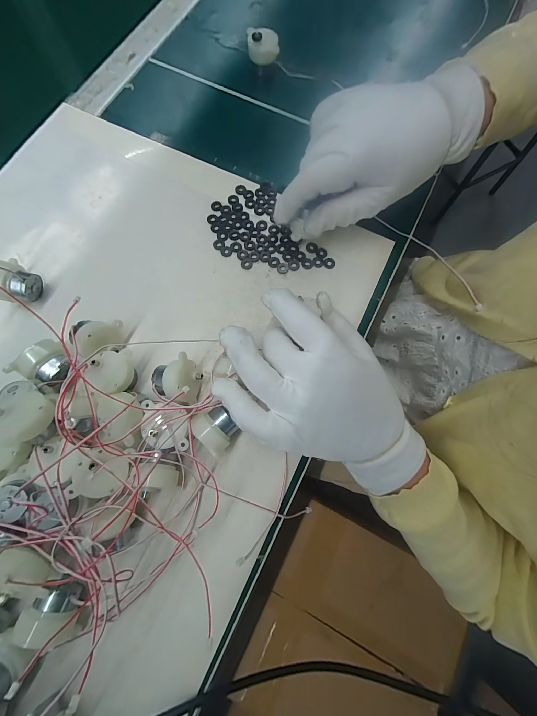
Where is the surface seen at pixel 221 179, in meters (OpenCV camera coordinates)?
(-0.048, -0.181, 0.270)

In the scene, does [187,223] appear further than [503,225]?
No

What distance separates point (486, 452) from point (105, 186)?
1.360 ft

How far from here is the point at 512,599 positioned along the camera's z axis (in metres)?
0.212

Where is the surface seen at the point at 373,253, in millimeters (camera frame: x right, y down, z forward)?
(100, -100, 255)

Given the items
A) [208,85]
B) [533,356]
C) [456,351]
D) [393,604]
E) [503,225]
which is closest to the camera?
[533,356]

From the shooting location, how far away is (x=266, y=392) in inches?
6.90

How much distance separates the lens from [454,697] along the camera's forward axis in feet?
2.156

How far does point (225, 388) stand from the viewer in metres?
0.180

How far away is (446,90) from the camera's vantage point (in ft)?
0.622

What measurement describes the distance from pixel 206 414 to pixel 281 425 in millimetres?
56

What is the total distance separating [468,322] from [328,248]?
0.142 meters

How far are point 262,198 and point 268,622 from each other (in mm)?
542

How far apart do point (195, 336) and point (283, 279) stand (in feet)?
0.309

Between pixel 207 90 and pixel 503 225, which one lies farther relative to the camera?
pixel 503 225

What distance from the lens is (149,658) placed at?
0.585 feet

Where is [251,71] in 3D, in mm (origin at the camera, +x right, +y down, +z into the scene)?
(-19, -325, 304)

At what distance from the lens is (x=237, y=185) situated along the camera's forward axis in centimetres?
26.5

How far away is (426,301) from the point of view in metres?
0.315

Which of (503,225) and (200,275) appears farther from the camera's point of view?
(503,225)

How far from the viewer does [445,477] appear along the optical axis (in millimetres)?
214

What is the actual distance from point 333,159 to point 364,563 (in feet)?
1.859

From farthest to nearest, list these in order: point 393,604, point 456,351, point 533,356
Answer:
point 393,604 > point 456,351 > point 533,356
